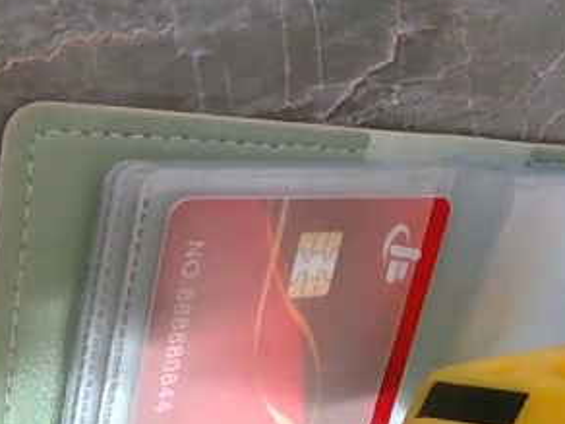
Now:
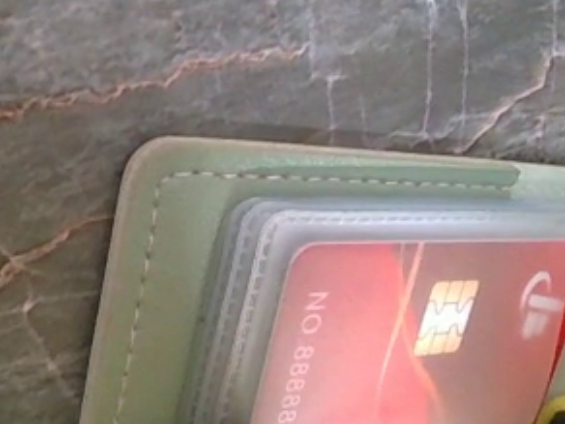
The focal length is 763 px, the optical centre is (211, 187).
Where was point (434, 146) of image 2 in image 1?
[297, 112]
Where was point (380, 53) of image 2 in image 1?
[238, 31]
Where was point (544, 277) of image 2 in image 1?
[403, 230]
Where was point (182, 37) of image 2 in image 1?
[60, 20]
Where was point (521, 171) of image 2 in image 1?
[372, 136]
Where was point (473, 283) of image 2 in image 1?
[337, 234]
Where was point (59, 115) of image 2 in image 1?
out of view
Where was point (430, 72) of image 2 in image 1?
[286, 48]
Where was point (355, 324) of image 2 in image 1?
[228, 261]
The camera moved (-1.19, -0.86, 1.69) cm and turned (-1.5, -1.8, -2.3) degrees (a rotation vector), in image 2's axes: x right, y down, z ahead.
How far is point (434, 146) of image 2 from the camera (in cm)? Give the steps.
Same point in image 1: (297, 112)
Lens distortion: small
With the camera's turn undone = (297, 112) rotated by (1.5, 1.8, 2.3) degrees = (325, 95)
Disparity in x = 325 - 434 = -109 px
Pixels from centre = 325 - 211 = 114 px
Depth = (focal length * move right - pixels from centre * move ahead) / disparity = (763 * (-1.19) - 114 * 1.69) / (-109) = (-907.97 - 192.66) / (-109) = -1100.63 / (-109) = 10.1 cm
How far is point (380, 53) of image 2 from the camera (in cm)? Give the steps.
Same point in image 1: (238, 31)
Lens distortion: small
With the camera's turn undone = (238, 31) rotated by (1.5, 1.8, 2.3) degrees = (269, 11)
Disparity in x = 269 - 380 = -111 px
Pixels from centre = 269 - 211 = 58 px
Depth = (focal length * move right - pixels from centre * move ahead) / disparity = (763 * (-1.19) - 58 * 1.69) / (-111) = (-907.97 - 98.02) / (-111) = -1005.99 / (-111) = 9.1 cm
